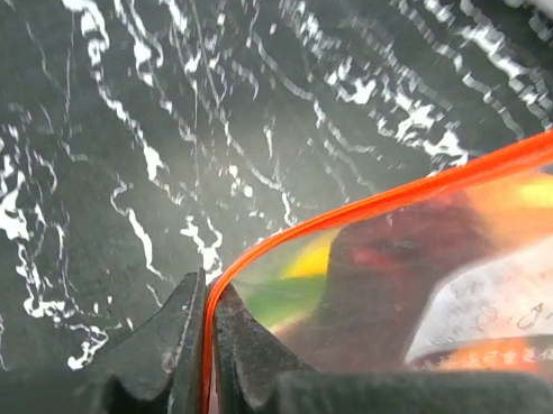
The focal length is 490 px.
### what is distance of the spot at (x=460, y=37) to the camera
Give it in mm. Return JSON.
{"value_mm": 467}

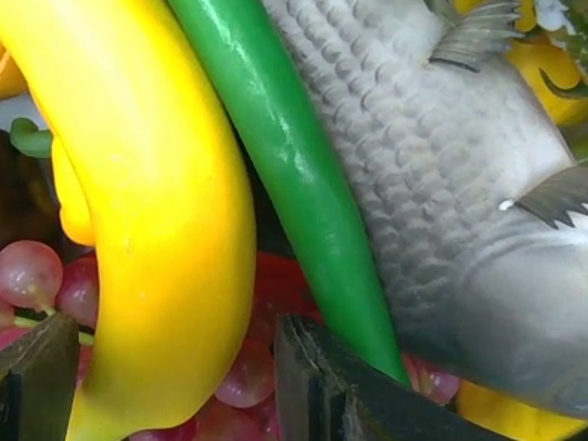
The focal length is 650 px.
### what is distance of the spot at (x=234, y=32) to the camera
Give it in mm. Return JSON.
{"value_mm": 119}

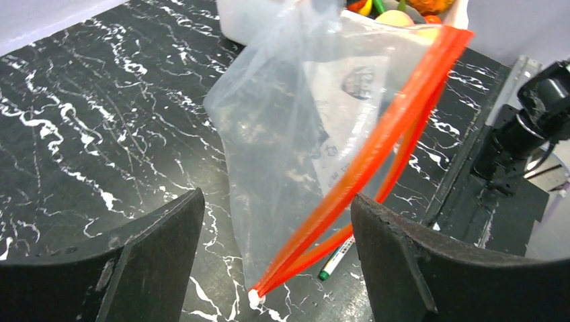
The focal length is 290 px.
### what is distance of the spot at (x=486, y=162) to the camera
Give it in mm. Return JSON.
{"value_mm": 464}

